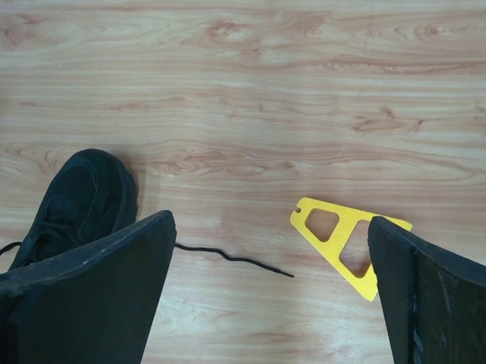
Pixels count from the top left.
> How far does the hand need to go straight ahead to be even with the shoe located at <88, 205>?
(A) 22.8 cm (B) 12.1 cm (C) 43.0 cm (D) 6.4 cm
(B)
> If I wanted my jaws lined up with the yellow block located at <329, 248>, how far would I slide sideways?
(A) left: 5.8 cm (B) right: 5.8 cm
(B)
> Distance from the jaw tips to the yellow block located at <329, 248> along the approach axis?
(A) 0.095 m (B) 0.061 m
(A)
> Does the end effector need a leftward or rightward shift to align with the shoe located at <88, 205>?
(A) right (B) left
(B)
